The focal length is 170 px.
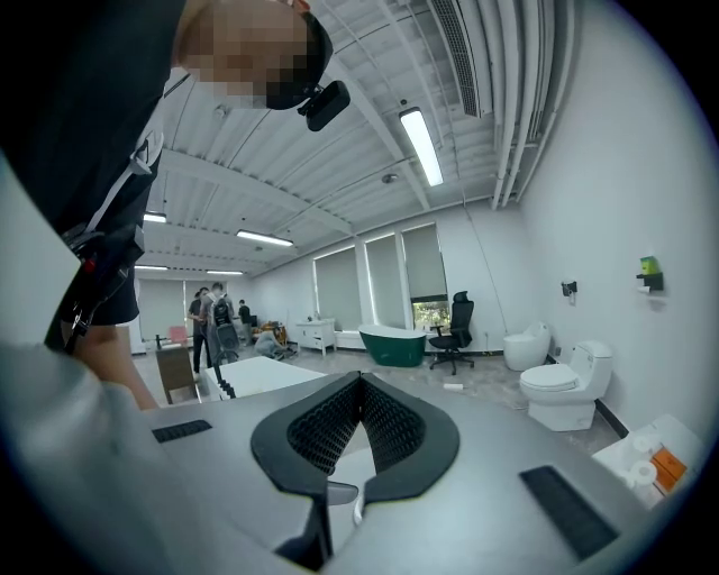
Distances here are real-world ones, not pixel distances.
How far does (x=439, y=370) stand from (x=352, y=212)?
3113 millimetres

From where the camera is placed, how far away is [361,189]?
2391 mm

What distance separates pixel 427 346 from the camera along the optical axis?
113.95 inches

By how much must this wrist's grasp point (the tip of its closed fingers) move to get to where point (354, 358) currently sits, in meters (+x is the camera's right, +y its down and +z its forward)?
(-0.116, 1.359, 3.213)

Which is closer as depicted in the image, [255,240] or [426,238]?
[426,238]

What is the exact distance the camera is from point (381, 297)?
11.872ft

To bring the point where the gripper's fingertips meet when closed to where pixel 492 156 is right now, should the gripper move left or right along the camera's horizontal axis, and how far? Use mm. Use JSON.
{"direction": "right", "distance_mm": 1789}

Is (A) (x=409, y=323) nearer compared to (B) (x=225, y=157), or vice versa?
(B) (x=225, y=157)

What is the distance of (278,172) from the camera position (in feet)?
5.852

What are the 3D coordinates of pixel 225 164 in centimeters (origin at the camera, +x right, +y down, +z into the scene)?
(-158.2, -146.8, 139.7)

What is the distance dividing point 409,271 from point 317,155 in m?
2.526

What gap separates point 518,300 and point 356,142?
3.183m

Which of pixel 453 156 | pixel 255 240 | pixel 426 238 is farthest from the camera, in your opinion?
pixel 255 240

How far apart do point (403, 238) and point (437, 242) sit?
69.2 cm

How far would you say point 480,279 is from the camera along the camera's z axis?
8.229 ft

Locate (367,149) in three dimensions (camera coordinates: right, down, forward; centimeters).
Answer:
(8.6, -161.5, 163.3)

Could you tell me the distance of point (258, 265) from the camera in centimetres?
521.3

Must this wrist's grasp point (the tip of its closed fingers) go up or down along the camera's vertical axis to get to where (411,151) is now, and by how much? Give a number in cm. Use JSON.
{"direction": "up", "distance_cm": 171.9}

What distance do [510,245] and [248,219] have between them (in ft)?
15.064

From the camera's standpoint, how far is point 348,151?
1.633m

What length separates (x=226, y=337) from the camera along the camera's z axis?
7.399 feet

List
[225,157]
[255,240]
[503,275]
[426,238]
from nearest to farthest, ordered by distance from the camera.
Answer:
[225,157], [503,275], [426,238], [255,240]

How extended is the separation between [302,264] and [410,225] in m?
3.192

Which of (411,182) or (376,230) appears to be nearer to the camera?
(411,182)

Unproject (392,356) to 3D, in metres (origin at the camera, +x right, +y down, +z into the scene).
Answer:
(0.534, 1.112, 2.685)

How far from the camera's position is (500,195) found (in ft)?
7.192

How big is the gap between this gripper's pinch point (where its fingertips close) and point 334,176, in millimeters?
2536
